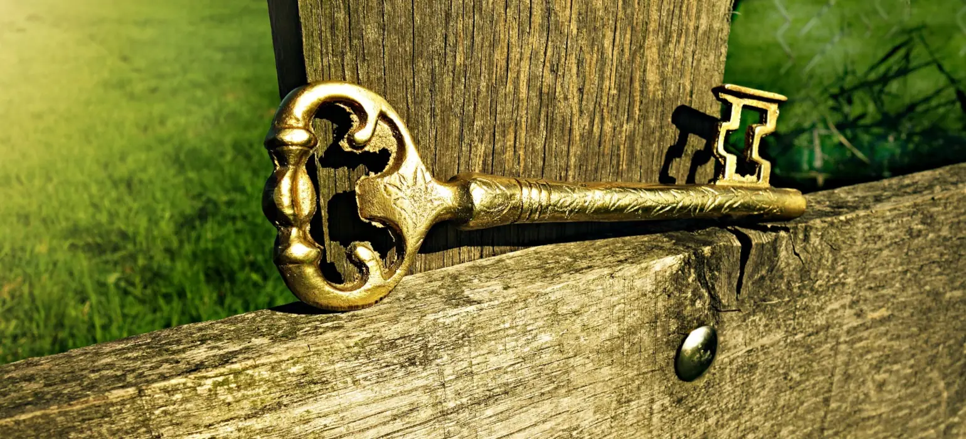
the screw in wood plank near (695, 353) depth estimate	289 millimeters
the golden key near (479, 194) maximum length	156 millimeters
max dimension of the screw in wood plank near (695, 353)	22 millimeters
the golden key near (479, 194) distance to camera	240 millimeters
